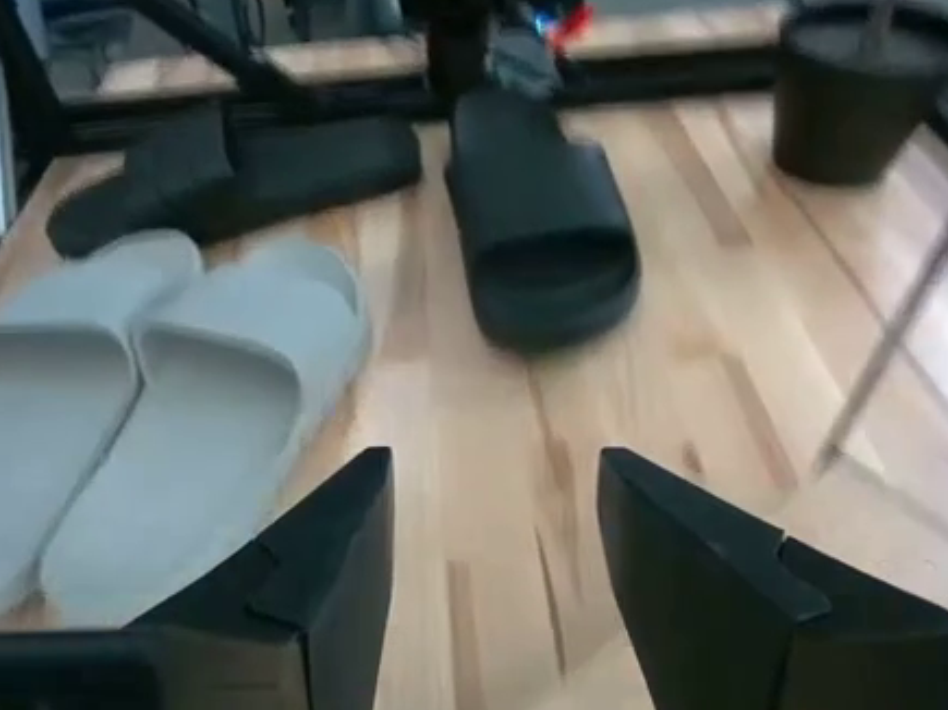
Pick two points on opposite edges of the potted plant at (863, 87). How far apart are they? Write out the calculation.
Physical size ≈ 11.6 cm
Endpoints: (784, 19), (913, 130)
Apparent size = √((913 − 784)² + (130 − 19)²) = 170 px
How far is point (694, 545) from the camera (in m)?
0.07
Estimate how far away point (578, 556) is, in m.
0.32
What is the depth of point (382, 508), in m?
0.09
